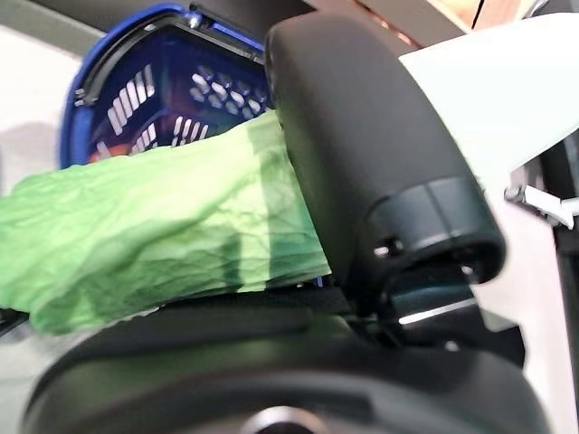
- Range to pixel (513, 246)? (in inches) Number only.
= 46.7
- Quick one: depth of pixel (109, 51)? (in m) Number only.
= 0.326
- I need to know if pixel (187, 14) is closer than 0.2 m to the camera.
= no
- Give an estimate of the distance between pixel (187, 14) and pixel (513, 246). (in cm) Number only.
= 145.8
